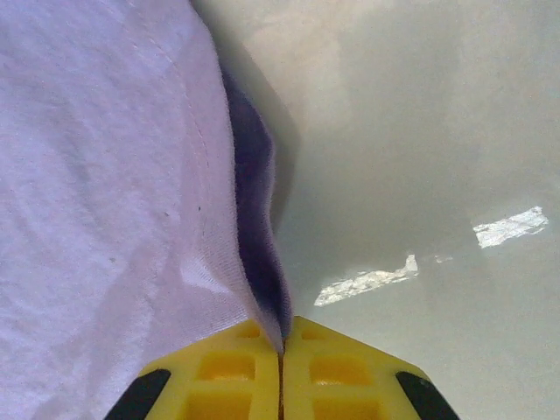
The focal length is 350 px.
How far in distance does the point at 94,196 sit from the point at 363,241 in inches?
3.74

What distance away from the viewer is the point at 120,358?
0.152 metres

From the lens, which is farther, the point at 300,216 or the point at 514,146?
the point at 300,216

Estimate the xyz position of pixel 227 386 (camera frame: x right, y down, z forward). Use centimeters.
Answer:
(-0.9, 3.1, 6.0)

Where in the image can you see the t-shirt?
[105,201]

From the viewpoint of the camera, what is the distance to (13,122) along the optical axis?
0.393 feet

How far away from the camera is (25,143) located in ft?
0.400

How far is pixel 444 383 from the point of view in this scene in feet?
0.380

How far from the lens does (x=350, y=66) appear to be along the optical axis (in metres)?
0.087

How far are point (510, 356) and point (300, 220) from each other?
0.077 meters

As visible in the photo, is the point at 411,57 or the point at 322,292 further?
the point at 322,292

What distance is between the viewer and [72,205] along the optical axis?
0.127 meters

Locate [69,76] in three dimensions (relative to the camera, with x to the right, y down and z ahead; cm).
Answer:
(-6.6, -4.2, 10.7)

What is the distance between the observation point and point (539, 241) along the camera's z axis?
3.54 inches

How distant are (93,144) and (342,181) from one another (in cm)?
8.3

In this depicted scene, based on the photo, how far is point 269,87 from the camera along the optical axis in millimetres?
94

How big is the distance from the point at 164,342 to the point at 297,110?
0.348 feet

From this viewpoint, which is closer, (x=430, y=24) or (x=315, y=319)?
(x=430, y=24)
